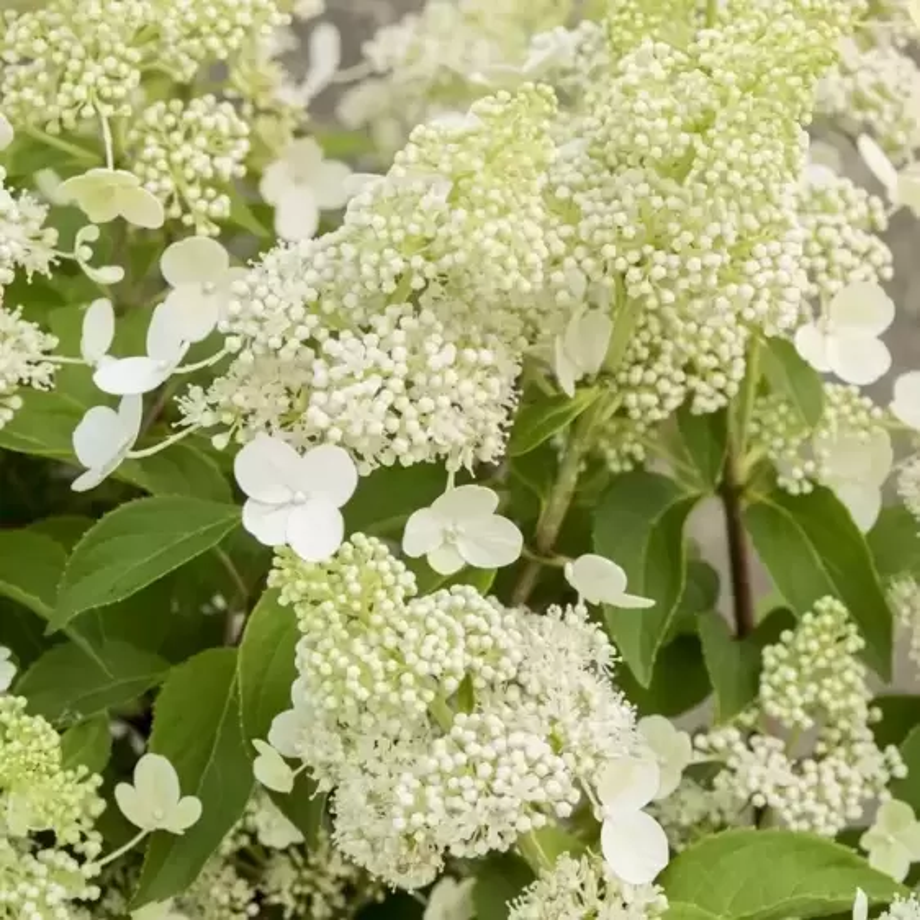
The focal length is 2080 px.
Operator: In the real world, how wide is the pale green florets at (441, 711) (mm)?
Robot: 100
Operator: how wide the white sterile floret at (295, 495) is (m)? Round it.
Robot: 0.03
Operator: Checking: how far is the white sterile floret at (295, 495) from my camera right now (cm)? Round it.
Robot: 57
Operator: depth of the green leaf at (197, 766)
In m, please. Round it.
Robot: 0.65
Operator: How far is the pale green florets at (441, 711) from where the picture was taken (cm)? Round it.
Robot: 56
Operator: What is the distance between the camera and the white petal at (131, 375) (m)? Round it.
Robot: 0.61
